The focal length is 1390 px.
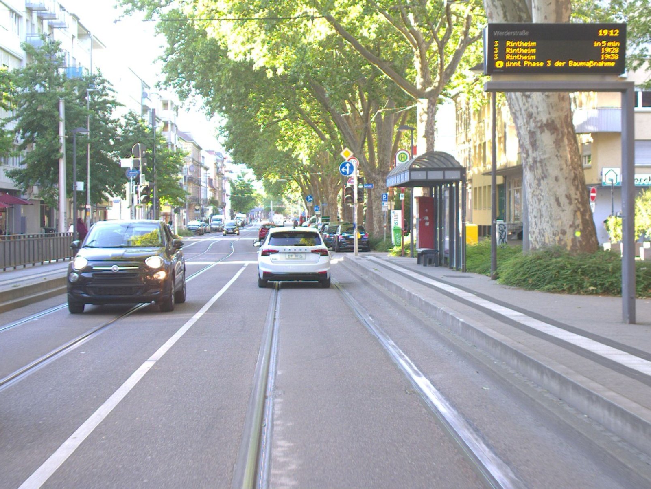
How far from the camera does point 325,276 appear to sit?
32101mm

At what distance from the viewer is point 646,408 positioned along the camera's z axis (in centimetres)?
897

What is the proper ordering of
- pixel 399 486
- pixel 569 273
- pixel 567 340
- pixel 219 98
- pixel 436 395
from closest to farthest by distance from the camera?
1. pixel 399 486
2. pixel 436 395
3. pixel 567 340
4. pixel 569 273
5. pixel 219 98

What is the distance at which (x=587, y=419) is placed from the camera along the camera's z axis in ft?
32.1

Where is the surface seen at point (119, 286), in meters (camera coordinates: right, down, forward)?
(-3.52, 0.71, 23.72)

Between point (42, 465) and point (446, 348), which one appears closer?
point (42, 465)

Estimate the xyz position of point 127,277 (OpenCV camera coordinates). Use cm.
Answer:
(-333, 56, 2340)

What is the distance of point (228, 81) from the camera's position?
75.9 meters

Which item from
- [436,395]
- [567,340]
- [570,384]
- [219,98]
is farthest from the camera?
[219,98]

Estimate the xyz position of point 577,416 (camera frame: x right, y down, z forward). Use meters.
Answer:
(1.80, 1.22, 9.98)

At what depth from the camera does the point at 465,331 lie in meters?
17.6

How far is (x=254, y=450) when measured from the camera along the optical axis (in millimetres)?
9359

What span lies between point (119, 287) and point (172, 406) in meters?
12.5

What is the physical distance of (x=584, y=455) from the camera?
29.8ft

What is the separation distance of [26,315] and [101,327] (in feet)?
9.10

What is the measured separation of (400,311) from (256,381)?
9.98 m

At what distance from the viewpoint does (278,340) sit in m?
18.3

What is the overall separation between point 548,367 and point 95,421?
3809 mm

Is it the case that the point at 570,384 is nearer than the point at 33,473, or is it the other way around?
the point at 33,473

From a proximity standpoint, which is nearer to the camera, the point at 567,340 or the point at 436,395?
the point at 436,395

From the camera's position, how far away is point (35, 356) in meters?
16.0

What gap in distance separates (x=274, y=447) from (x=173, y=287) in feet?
46.6

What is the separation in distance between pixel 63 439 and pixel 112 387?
3033mm
